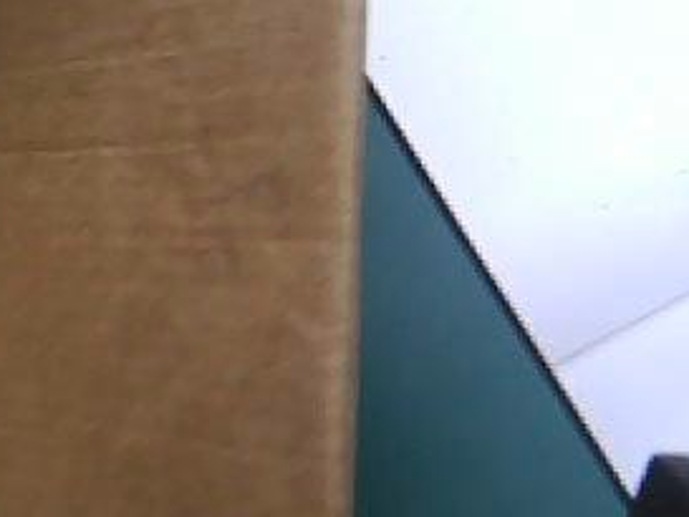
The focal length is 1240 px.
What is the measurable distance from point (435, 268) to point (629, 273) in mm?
49

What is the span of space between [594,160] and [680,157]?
0.02m

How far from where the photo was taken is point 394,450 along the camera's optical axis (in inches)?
11.71

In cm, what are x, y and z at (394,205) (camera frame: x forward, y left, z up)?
(30.1, -1.2, 1.3)

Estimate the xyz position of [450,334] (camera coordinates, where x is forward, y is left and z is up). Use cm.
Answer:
(29.9, -2.4, -1.8)

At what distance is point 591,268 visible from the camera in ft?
1.04

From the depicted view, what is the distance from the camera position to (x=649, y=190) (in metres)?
0.32

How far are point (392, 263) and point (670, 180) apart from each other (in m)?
0.07

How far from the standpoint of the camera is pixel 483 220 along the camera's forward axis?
31.3cm

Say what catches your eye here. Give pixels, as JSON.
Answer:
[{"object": "box", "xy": [170, 303]}]

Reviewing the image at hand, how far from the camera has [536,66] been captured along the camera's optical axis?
0.32 metres

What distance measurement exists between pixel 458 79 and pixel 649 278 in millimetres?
67

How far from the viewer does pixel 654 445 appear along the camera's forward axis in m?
0.31

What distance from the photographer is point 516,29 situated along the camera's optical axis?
319mm

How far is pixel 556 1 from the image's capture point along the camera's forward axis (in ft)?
1.05
